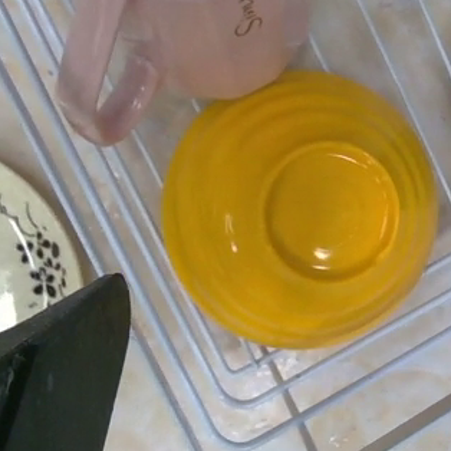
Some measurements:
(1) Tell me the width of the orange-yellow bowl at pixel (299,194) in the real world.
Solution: 118 millimeters
